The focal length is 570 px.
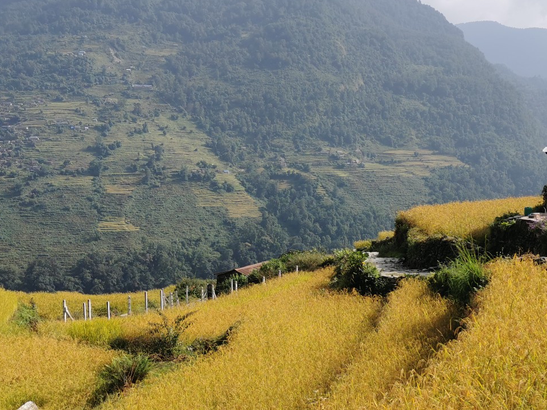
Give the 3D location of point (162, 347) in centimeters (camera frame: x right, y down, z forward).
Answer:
(-234, 308, 1227)

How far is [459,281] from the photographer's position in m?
9.75

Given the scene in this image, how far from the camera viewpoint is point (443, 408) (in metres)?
4.32

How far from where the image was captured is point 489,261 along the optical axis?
11225 millimetres

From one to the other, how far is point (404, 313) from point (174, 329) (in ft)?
18.8

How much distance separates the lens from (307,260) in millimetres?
28950

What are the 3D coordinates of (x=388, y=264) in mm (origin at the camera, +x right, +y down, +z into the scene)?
(3681, 1906, 17678)

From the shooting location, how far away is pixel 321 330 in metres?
11.0

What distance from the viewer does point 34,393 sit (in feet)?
31.4

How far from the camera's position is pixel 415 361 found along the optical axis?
6.98 meters

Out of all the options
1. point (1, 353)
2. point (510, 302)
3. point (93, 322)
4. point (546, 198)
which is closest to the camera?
point (510, 302)

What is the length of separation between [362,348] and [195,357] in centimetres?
385

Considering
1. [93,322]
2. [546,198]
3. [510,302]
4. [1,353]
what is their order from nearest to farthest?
[510,302] → [1,353] → [93,322] → [546,198]

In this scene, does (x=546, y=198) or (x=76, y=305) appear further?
(x=76, y=305)

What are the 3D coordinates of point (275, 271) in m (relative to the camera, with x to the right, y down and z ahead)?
(0.15, 3.30, 27.65)

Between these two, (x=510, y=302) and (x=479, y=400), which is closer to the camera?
(x=479, y=400)

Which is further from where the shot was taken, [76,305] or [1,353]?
[76,305]

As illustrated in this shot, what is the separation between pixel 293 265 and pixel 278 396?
20405 mm

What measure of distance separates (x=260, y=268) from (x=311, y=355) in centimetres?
1971

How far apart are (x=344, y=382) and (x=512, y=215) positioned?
9.57 m

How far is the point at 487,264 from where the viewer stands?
1053 centimetres

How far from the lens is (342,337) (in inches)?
405

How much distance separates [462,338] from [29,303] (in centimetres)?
1830
